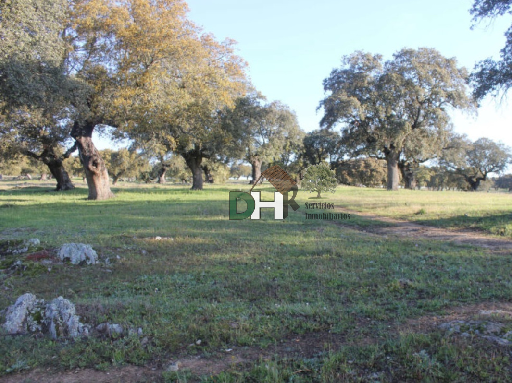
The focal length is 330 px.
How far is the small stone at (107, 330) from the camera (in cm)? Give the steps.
Endpoints: (94, 329), (124, 332)
Physical size ≈ 33.9 cm
Size in pixels = √((124 - 94)² + (332 - 329)²) = 30 px
Depth = focal length · physical size / size in pixels = 330 · 33.9 / 30 = 372.9 cm
